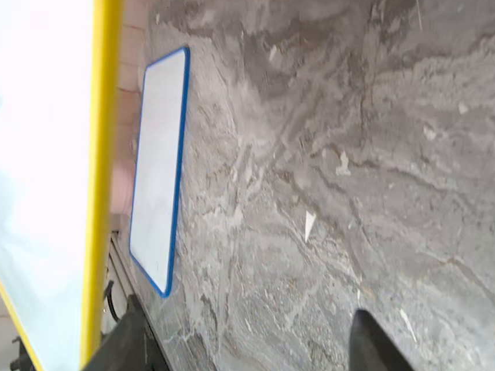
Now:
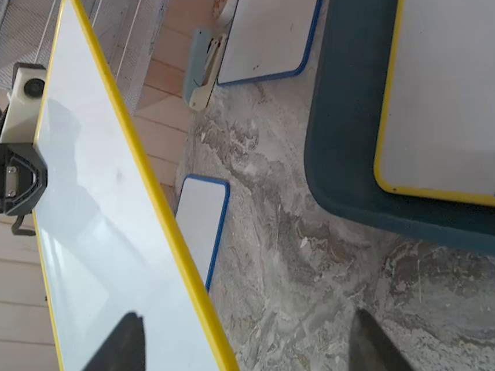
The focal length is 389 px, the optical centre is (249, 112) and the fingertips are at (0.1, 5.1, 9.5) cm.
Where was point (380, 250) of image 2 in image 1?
[363, 3]
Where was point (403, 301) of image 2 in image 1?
[399, 40]
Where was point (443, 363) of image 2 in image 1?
[459, 81]
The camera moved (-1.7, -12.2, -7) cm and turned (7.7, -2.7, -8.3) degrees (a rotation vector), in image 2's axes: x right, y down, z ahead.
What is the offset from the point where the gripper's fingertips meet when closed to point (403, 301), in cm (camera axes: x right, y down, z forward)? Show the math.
Same point in image 1: (399, 40)
Lens distortion: small, but non-square pixels can throw off triangulation
Depth: about 28.1 cm
Right of the camera: about 11.2 cm
Down from the camera: about 12.8 cm
From the fingertips = (right, down, depth) - fingertips = (11.2, 12.8, 28.1) - (0.1, 5.1, 9.5) = (11.1, 7.7, 18.6) cm
Would closing now pinch that exact spot? no
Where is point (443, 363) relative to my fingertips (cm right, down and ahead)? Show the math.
Same point in image 1: (459, 81)
Lens distortion: small, but non-square pixels can throw off triangulation
Depth: about 24.5 cm
Right of the camera: about 12.3 cm
Down from the camera: about 14.8 cm
From the fingertips = (right, down, depth) - fingertips = (12.3, 14.8, 24.5) - (0.1, 5.1, 9.5) = (12.2, 9.7, 15.0) cm
Would closing now pinch that exact spot? no
